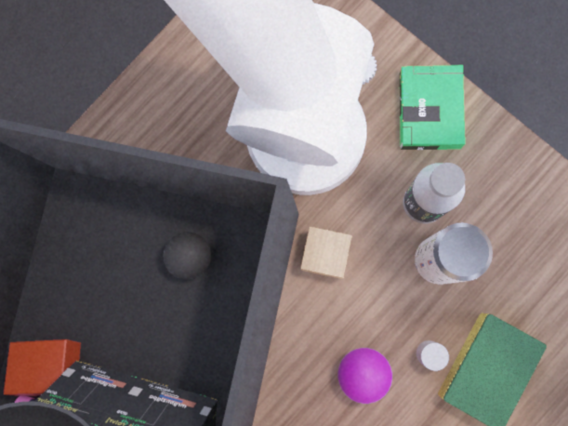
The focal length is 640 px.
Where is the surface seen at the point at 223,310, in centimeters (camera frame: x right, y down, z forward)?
(-6.8, 10.9, 71.9)

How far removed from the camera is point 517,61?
63.20 inches

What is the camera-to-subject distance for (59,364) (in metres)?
0.666

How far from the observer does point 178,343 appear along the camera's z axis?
0.717 meters

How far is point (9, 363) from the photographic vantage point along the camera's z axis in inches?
26.79

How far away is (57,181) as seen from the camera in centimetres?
75.2

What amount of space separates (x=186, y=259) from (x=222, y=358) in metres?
0.123

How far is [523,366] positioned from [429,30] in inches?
45.85

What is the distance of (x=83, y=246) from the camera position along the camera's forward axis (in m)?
0.740

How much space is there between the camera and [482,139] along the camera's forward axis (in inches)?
28.63

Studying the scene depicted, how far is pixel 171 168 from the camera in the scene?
55.2 cm

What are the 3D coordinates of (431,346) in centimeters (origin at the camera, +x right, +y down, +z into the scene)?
(15.3, 13.8, 66.3)

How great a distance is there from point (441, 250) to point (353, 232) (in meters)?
0.156

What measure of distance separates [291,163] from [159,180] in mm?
145
